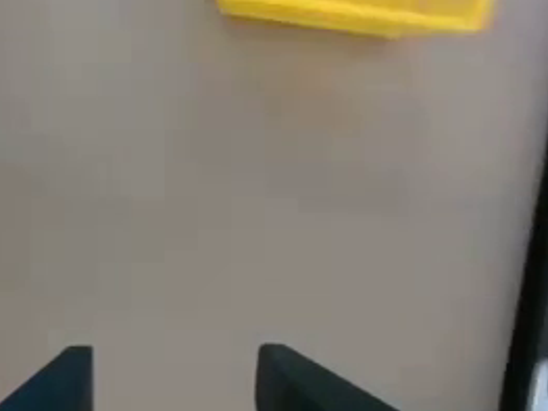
Operator: Tell me the distance from the camera to pixel 36,274.
A. 30.6 cm
B. 3.1 cm
C. 14.3 cm
D. 6.7 cm
Robot: A
Operator: Give me the direct distance from pixel 290,80 to pixel 463,387.
A. 35.6 cm
B. 17.1 cm
C. 24.7 cm
Robot: B
Operator: depth from camera for pixel 276,49
A. 33.8 cm
B. 261.1 cm
C. 132.0 cm
D. 66.8 cm
Robot: A
Operator: Report the depth value at pixel 290,80.
A. 33.8 cm
B. 49.9 cm
Robot: A
Operator: Pixel 411,303 is less than 65 cm from camera, true?
A. Yes
B. No
Robot: A
Operator: Compute the depth of pixel 159,332 in camera coordinates.
A. 73.0 cm
B. 48.1 cm
C. 31.6 cm
D. 110.8 cm
Robot: C
Operator: Let me know the depth of pixel 344,63.
A. 66.4 cm
B. 34.4 cm
Robot: B
Operator: Where along the depth axis is pixel 463,387, counting from the camera?
A. 60.9 cm
B. 107.0 cm
C. 19.8 cm
D. 34.7 cm
Robot: D
